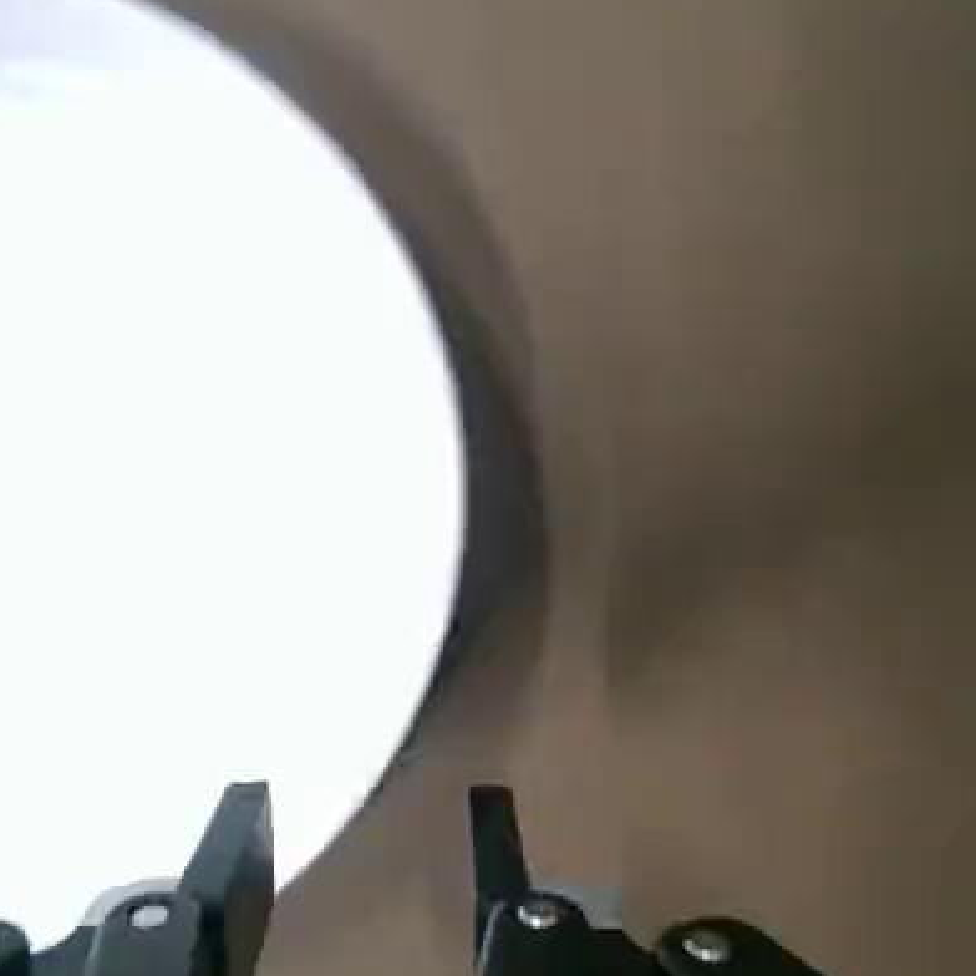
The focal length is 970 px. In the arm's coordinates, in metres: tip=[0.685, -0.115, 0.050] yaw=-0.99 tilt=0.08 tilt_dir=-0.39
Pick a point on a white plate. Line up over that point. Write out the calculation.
White plate: at (43, 439)
Spot straight below the gripper: (372, 778)
Gap right in the picture ≈ -0.061 m
Gap up in the picture ≈ 0.063 m
Picture right, in the arm's axes = (cos(yaw), sin(yaw)) = (cos(-0.99), sin(-0.99)) = (0.549, -0.836)
Picture up, in the arm's axes = (-sin(yaw), cos(yaw)) = (0.836, 0.549)
Move = gap right * picture right + gap up * picture up = -0.061 * (0.549, -0.836) + 0.063 * (0.836, 0.549) = (0.019, 0.086) m
Goal = tip + move = (0.685, -0.115) + (0.019, 0.086) = (0.704, -0.029) m
Distance to move = sqrt(0.019^2 + 0.086^2) = 0.088 m
Lined up already (within 0.02 m)? 0.088 >= 0.02, so no
